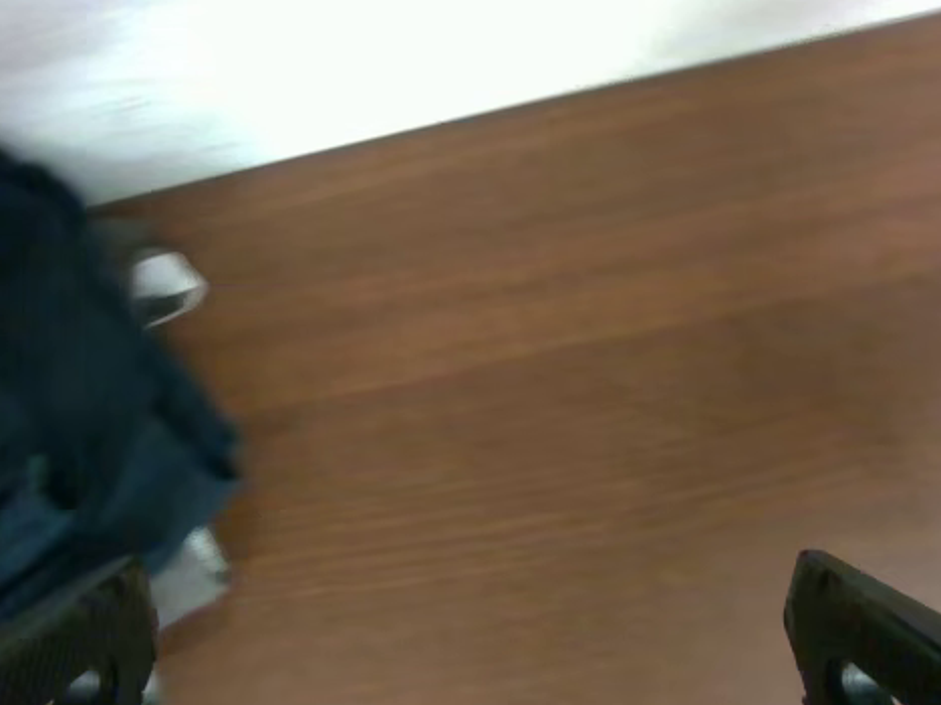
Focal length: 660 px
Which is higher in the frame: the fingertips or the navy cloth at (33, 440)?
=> The navy cloth at (33, 440).
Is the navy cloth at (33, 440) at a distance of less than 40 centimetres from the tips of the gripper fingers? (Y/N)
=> Y.
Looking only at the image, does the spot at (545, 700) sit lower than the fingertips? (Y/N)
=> Y.
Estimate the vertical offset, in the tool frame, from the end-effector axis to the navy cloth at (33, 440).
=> 10.0 centimetres down.
